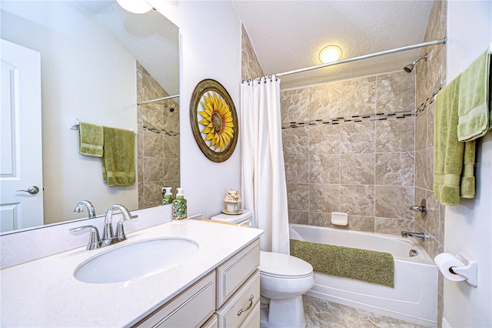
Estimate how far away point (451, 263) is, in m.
1.011
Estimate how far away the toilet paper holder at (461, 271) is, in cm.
95.3
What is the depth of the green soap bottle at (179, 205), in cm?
128.5
